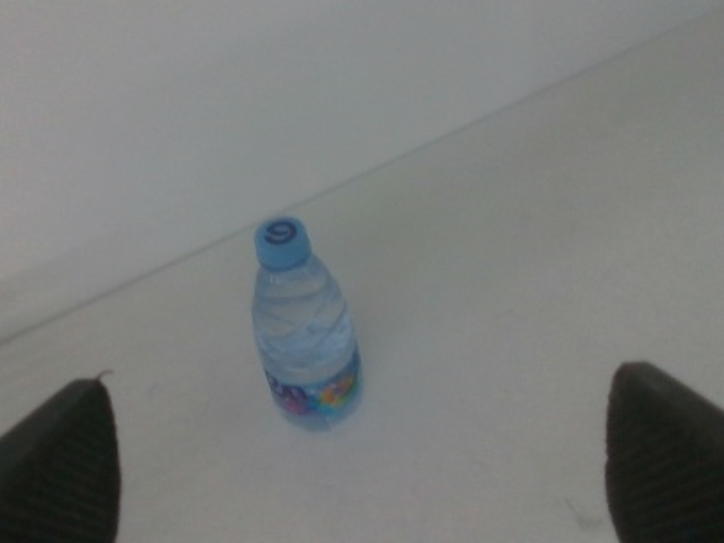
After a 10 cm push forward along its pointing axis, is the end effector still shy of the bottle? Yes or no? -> yes
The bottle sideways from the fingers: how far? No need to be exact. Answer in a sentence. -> To line the gripper up with the bottle, it needs to move 2 cm to the left.
